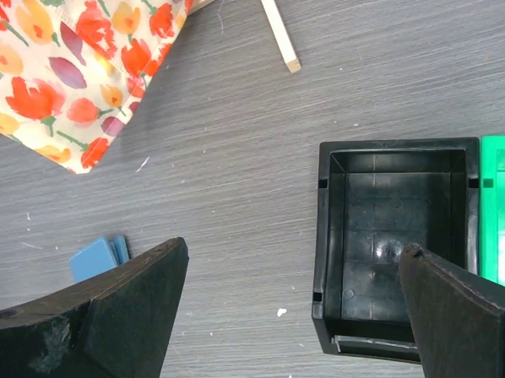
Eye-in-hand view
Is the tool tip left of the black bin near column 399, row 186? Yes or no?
yes
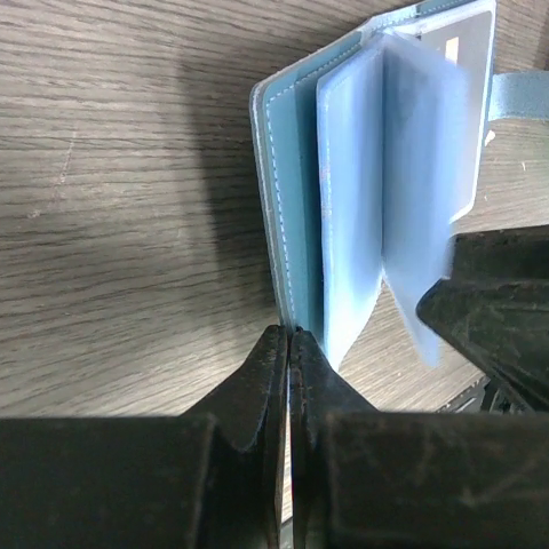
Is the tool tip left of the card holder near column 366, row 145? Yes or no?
yes
